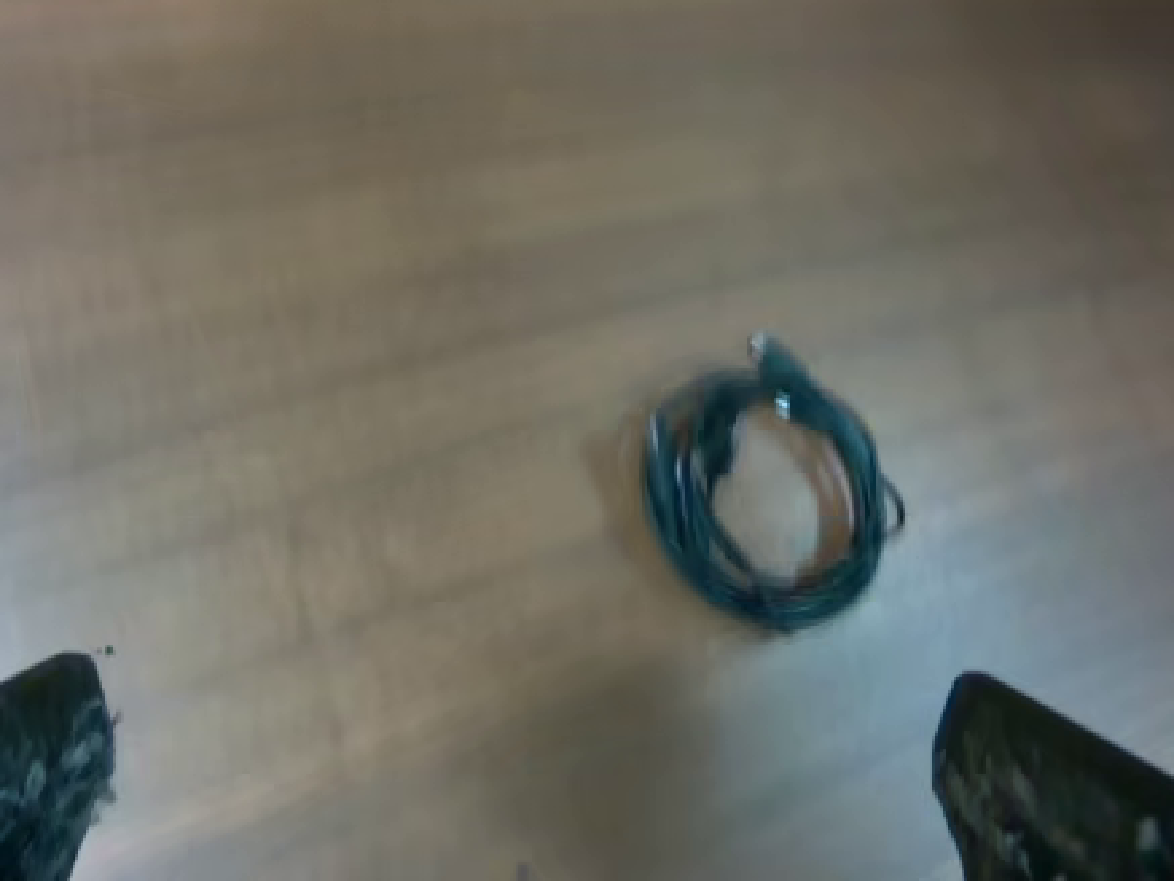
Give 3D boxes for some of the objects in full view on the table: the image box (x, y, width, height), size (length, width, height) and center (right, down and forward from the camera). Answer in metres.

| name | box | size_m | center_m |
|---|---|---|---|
| coiled dark cable | [645, 333, 260, 298] | [0.123, 0.121, 0.019] | [0.085, 0.023, 0.414] |

